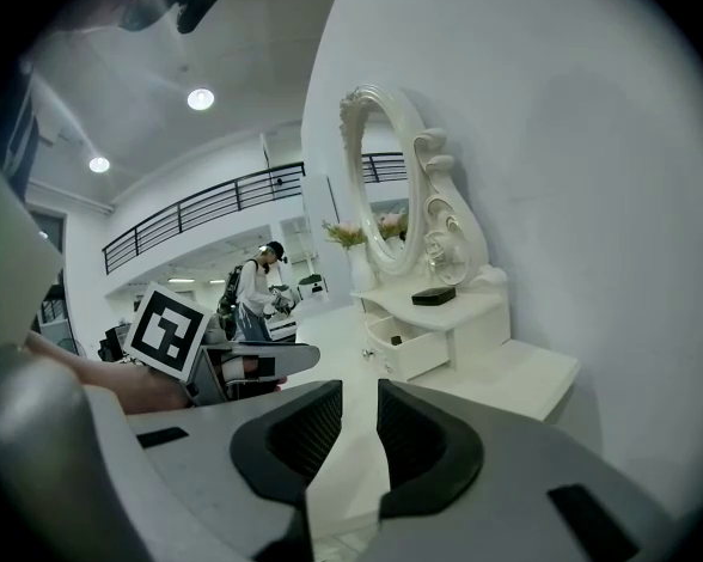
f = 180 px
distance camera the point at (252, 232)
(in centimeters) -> 362.2 centimeters from the camera.
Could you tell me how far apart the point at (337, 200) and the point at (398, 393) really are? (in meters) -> ~1.591 meters
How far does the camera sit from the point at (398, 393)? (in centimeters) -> Somewhere near 7.8 centimeters.
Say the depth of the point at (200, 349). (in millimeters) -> Approximately 123 millimeters.
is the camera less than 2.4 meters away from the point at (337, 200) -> yep
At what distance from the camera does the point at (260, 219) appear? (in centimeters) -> Its depth is about 355.8 centimeters.
